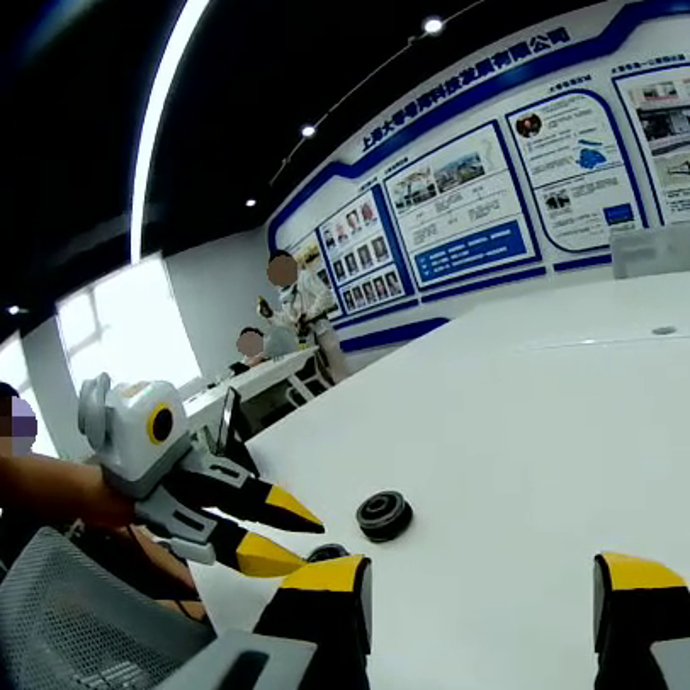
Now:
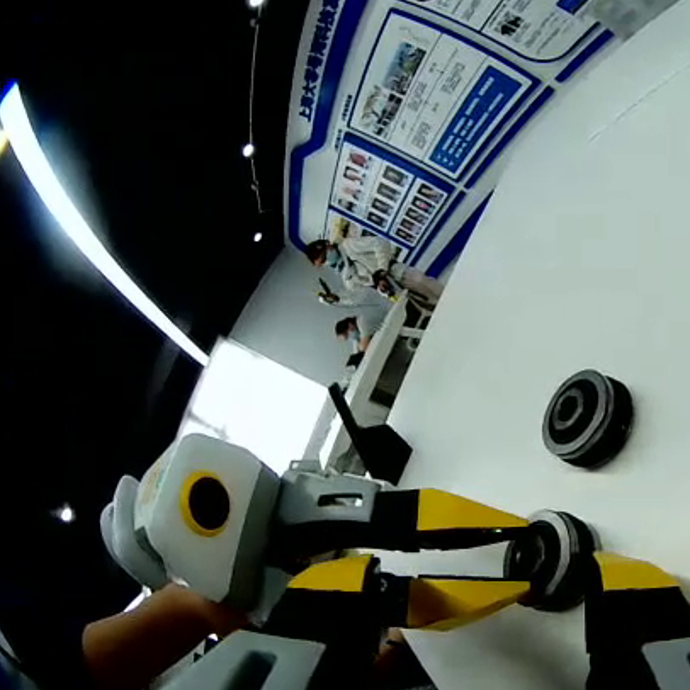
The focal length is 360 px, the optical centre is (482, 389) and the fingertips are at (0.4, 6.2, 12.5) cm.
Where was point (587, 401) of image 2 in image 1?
[388, 506]
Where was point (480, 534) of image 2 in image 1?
[302, 522]
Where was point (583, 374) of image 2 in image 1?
[395, 493]
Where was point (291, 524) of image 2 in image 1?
[186, 470]
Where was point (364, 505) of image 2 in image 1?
[238, 479]
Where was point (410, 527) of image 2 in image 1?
[261, 500]
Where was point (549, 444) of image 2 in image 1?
[358, 514]
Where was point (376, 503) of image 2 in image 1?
[245, 481]
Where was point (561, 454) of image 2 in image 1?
[361, 522]
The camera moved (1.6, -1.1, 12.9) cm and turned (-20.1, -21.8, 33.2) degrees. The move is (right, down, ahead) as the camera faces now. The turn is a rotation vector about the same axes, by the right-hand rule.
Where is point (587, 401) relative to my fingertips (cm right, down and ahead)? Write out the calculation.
Match in image 1: (388, 506)
Lens distortion: too large to triangulate
Depth by eye ≈ 14.7 cm
Right of the camera = (x − centre x) × depth ÷ focal length = (587 − 482) × 14.7 ÷ 360 = 4.3 cm
Down from the camera = (y − centre y) × depth ÷ focal length = (401 − 389) × 14.7 ÷ 360 = 0.5 cm
Offset = (right, down, depth) − fingertips = (4.3, 0.5, 14.7) − (0.4, 6.2, 12.5) = (3.9, -5.7, 2.2) cm
Between the fingers? no
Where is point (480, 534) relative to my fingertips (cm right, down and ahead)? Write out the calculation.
Match in image 1: (302, 522)
Lens distortion: too large to triangulate
Depth by eye ≈ 13.9 cm
Right of the camera ≈ -0.1 cm
Down from the camera ≈ 5.9 cm
Offset = (right, down, depth) − fingertips = (-0.1, 5.9, 13.9) − (0.4, 6.2, 12.5) = (-0.5, -0.3, 1.4) cm
Between the fingers? maybe
